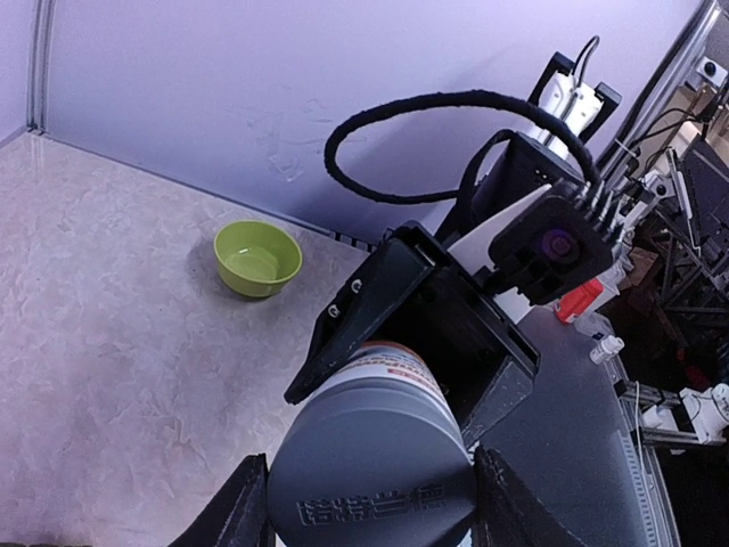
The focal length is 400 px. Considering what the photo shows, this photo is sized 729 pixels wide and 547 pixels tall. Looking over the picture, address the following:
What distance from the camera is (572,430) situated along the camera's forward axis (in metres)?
0.551

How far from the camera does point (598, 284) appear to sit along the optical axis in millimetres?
718

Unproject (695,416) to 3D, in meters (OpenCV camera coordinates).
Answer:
(0.767, 0.330, 0.675)

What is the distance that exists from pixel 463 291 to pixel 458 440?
0.102 metres

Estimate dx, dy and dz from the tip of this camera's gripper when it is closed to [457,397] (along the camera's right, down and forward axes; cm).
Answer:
(4.0, 0.4, 7.9)

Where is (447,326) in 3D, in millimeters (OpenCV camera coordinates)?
(37, 24, 182)

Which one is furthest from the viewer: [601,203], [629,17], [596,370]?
[596,370]

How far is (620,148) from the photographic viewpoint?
22.68 inches

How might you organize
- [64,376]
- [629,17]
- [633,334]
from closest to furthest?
[64,376], [629,17], [633,334]

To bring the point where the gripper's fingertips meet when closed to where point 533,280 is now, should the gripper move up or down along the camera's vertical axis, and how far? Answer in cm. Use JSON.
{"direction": "up", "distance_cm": 4.8}

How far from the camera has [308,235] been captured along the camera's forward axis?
2.084 feet

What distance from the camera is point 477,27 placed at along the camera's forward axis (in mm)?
498

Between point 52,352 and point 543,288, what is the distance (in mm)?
433

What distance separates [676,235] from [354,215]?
3695 millimetres

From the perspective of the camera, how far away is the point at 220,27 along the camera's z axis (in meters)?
0.504

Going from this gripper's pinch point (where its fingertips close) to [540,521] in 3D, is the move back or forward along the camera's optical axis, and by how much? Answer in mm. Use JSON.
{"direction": "back", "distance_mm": 35}

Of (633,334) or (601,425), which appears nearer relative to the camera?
(601,425)

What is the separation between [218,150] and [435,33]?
1.327 feet

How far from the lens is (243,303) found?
482 millimetres

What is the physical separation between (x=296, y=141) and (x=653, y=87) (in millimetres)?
622

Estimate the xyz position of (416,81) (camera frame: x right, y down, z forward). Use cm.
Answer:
(7.6, -29.2, 56.0)

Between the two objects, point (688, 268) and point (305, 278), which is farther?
point (688, 268)

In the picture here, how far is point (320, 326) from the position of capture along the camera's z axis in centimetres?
18.8

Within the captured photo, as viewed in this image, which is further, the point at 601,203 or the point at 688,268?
the point at 688,268

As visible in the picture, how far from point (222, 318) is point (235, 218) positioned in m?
0.196

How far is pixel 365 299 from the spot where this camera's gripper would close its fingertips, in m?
0.074

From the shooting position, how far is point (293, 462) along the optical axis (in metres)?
0.083
